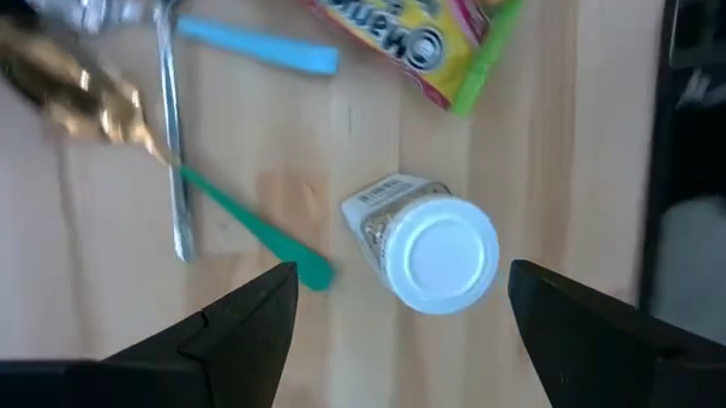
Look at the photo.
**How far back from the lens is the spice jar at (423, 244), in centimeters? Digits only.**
14.0

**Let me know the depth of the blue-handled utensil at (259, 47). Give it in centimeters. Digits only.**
21.4

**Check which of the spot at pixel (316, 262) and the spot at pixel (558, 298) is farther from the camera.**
spot at pixel (316, 262)

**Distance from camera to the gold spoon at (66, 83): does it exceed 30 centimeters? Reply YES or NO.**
NO

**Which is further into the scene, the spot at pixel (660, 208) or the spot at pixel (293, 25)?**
spot at pixel (660, 208)

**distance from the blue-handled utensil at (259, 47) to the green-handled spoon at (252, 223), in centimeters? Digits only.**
9.9

